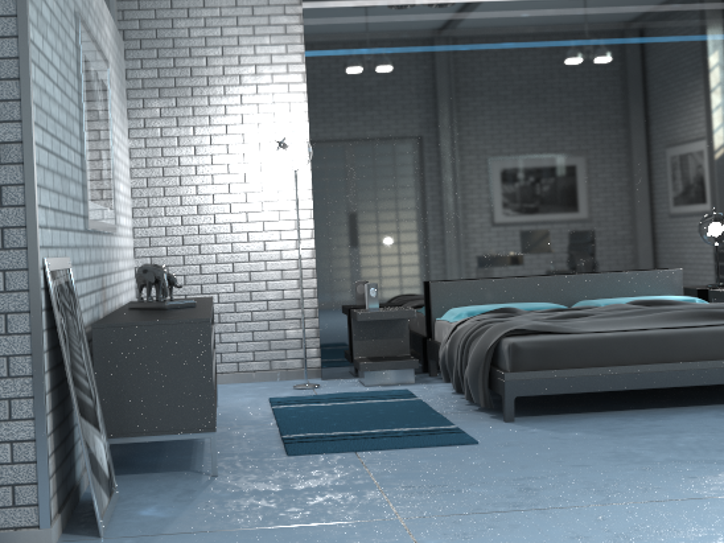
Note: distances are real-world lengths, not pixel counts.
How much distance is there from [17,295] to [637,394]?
4.22 meters

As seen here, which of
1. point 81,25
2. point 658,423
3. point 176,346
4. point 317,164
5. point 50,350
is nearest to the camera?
point 50,350

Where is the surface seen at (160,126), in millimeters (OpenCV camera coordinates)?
(-1459, -1052, 8379)

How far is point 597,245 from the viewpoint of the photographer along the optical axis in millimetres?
8635

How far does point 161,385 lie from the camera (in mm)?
5029

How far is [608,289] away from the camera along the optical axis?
8.50m

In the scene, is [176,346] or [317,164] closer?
[176,346]

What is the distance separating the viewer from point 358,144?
8403 mm

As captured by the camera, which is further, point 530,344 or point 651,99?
point 651,99

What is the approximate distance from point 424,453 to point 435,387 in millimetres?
2340

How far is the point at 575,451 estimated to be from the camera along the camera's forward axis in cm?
531

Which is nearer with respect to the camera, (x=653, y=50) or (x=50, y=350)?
(x=50, y=350)

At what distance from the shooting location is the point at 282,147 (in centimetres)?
791

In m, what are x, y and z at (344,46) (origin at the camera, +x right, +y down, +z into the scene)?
(-0.13, -1.62, 8.38)

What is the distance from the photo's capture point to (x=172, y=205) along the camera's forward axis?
8.40 meters

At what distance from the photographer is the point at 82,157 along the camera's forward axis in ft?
17.5

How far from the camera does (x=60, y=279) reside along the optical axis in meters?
4.33

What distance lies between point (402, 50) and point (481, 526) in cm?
504

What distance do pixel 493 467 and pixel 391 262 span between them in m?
3.55

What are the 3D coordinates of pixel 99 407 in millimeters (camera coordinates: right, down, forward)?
(-1050, 544, 4673)

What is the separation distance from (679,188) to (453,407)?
296 centimetres

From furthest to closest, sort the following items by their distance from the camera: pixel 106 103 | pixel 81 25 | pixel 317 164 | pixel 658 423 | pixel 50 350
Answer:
1. pixel 317 164
2. pixel 106 103
3. pixel 658 423
4. pixel 81 25
5. pixel 50 350

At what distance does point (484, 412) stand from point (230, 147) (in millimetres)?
3005
